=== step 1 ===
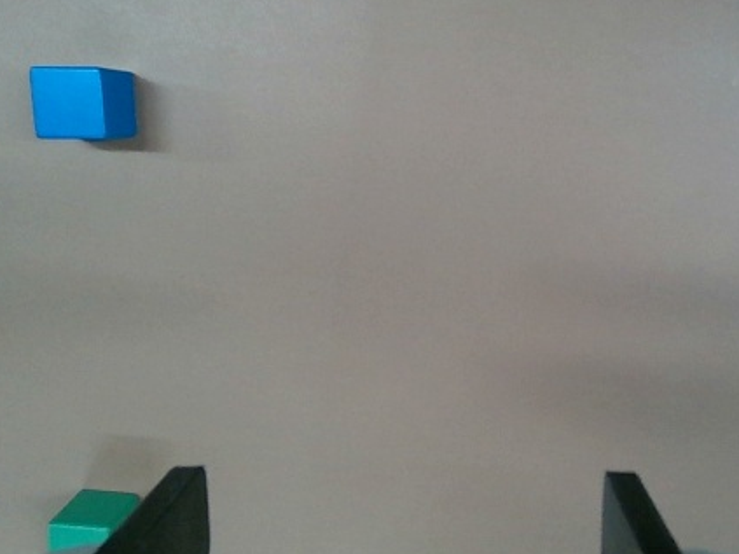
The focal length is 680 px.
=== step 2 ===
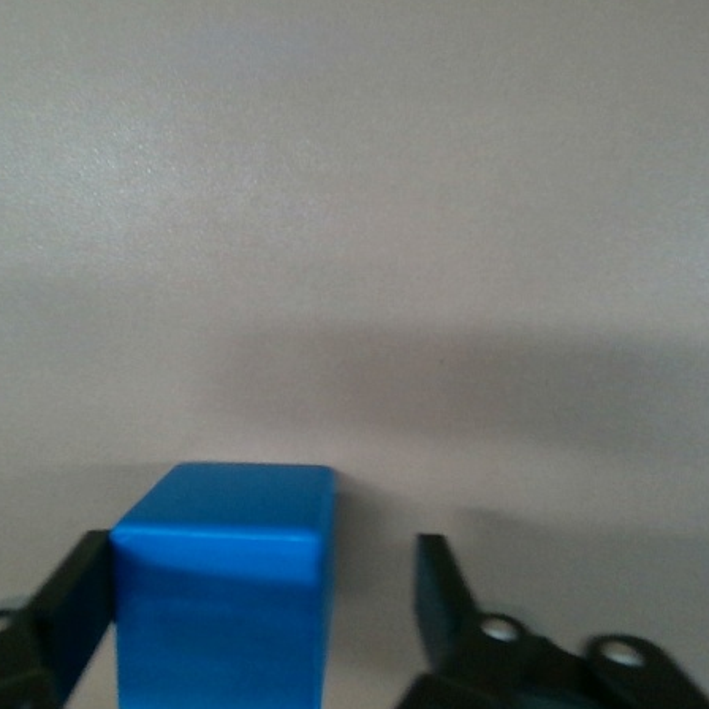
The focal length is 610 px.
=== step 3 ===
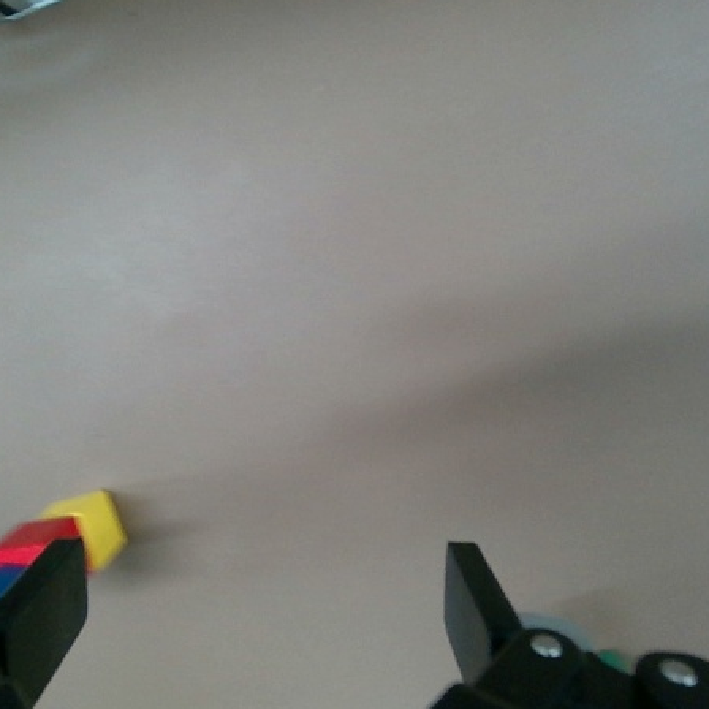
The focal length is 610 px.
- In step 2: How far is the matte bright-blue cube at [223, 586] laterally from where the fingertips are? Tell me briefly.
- Estimate: 0.4 inches left.
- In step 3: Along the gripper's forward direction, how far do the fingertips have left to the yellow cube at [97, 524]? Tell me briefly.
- 12.8 inches forward.
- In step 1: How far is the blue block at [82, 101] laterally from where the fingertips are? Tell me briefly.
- Just about 9.6 inches left.
